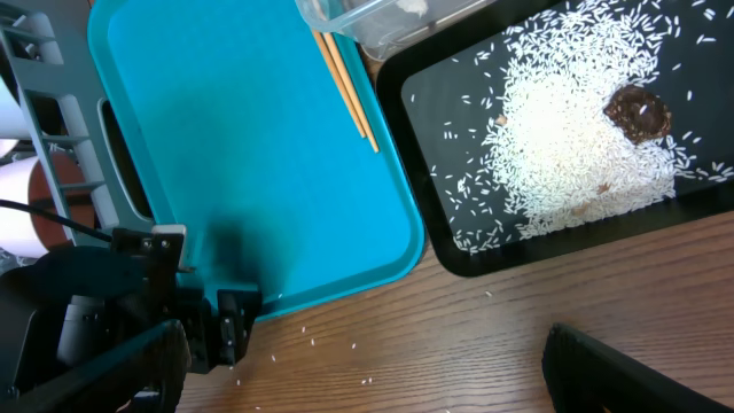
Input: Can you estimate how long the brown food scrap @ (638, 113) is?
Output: 4cm
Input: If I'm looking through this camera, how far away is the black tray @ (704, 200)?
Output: 26cm
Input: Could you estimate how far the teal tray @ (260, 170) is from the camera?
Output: 39cm
